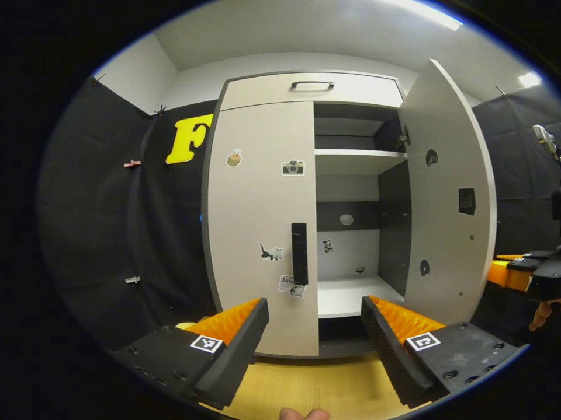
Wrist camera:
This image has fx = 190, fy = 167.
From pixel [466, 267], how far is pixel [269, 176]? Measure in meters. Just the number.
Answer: 0.429
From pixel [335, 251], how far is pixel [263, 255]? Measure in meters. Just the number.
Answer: 0.378
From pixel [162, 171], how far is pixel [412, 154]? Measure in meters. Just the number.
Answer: 1.088
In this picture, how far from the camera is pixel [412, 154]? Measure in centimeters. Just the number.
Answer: 33.5
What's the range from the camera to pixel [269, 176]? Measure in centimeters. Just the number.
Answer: 40.9
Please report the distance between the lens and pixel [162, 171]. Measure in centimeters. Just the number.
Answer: 85.6
